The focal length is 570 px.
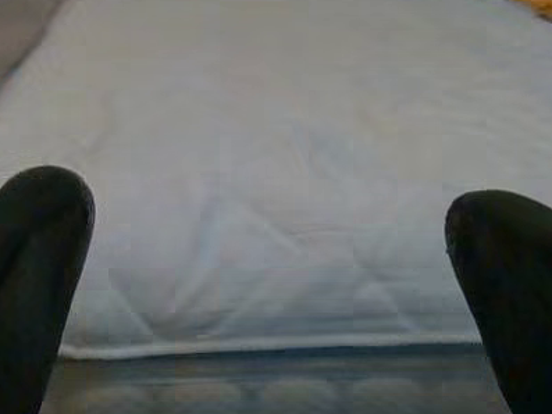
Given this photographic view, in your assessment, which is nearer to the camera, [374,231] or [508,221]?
[508,221]

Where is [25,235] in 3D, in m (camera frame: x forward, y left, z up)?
(0.075, 0.034, -0.004)

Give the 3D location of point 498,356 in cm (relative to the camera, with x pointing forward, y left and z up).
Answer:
(9.3, -3.4, -2.3)

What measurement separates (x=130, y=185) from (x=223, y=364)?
160 mm

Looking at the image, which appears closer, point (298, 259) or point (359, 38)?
point (298, 259)

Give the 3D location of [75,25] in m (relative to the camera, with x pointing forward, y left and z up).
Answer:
(0.818, 0.302, 0.273)

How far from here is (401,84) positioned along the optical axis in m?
0.687

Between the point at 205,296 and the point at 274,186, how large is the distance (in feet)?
0.381

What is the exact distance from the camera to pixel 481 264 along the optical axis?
0.096 m

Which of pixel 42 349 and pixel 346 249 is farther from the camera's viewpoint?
pixel 346 249

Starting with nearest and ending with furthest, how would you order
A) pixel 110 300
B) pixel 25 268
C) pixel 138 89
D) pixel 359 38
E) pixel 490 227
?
pixel 25 268, pixel 490 227, pixel 110 300, pixel 138 89, pixel 359 38

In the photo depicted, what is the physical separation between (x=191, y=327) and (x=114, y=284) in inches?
2.48

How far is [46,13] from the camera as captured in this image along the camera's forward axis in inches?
31.46

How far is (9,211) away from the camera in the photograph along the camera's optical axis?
0.081m

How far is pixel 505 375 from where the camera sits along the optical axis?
0.091 metres

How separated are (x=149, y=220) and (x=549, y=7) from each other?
83.4 cm

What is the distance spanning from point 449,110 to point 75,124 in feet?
1.291

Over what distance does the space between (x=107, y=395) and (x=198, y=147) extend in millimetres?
223

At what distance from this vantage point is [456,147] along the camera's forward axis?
557mm

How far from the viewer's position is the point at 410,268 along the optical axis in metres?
0.449

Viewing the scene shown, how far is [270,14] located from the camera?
0.898 m

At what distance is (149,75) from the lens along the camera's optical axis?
66.5 cm

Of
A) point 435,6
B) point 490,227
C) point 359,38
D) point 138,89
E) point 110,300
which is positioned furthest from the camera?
point 435,6
